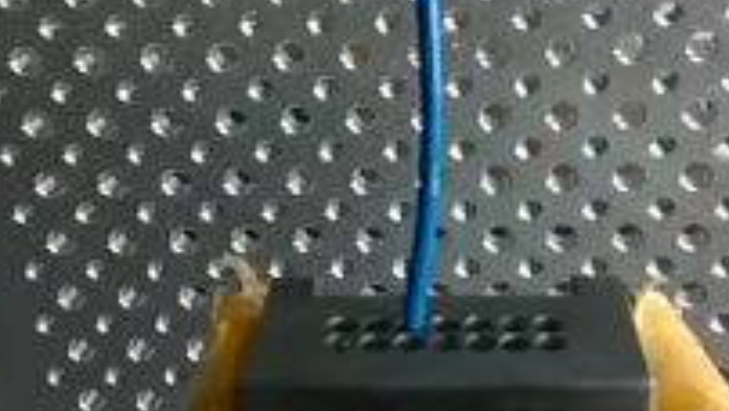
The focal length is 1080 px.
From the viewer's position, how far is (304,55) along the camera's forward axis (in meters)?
0.321

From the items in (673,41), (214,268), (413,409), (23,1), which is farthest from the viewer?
(214,268)

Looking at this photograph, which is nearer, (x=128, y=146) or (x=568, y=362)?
(x=568, y=362)

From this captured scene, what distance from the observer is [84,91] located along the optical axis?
334 millimetres

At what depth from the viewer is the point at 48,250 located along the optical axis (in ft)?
1.174

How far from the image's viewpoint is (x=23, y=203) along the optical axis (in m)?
0.352

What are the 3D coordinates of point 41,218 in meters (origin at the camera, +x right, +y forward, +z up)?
(-0.103, 0.353, -0.004)

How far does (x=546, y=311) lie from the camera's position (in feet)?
0.385

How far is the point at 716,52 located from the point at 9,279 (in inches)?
9.23

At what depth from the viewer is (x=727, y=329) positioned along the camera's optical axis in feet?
1.122

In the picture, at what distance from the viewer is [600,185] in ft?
1.071

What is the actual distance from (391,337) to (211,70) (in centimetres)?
22.4

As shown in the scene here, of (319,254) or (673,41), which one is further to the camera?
(319,254)

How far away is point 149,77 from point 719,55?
0.551 ft

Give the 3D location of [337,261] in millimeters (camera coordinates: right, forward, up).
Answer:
(-9, 350, -18)

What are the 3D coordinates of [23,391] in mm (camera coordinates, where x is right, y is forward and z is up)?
(-116, 381, -63)

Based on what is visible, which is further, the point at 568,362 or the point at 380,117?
the point at 380,117

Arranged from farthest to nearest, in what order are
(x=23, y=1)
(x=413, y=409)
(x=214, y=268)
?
1. (x=214, y=268)
2. (x=23, y=1)
3. (x=413, y=409)

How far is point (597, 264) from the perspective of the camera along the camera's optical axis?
1.111 ft

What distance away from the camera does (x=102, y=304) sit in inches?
14.30

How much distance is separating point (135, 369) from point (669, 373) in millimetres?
279

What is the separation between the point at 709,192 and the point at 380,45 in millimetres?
109

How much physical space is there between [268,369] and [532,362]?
0.087 feet
